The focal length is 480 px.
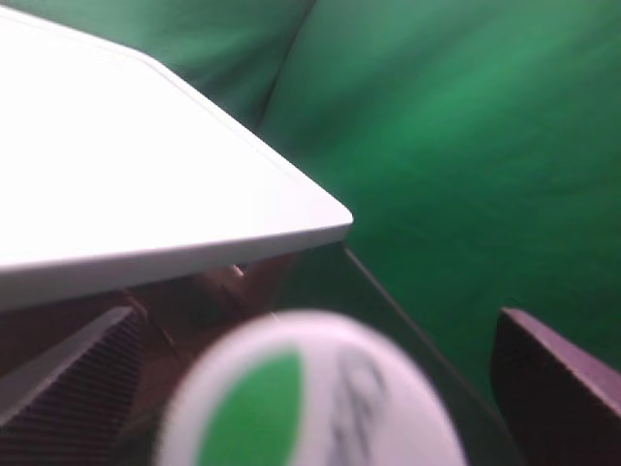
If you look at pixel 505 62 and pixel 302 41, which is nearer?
pixel 505 62

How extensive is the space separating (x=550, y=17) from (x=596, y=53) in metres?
0.04

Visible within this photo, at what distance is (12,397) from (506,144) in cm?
40.6

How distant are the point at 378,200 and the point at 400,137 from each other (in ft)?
0.21

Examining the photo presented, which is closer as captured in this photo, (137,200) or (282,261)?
(137,200)

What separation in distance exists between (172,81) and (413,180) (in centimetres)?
23.2

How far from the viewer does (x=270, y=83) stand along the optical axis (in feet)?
1.66

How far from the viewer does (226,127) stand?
1.192 ft

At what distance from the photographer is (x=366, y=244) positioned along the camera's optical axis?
48.7cm

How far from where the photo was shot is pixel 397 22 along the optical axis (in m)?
0.44

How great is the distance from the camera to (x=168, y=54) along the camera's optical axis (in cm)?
42.2

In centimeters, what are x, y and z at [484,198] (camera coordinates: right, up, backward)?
(15.4, 1.6, -42.5)

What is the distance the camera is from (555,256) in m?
0.41

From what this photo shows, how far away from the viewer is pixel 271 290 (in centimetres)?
30.4

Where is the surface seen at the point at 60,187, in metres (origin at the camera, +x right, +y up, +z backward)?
(-0.088, 0.010, -0.170)

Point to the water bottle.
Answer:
(290, 408)

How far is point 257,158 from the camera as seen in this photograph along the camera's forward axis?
339 mm
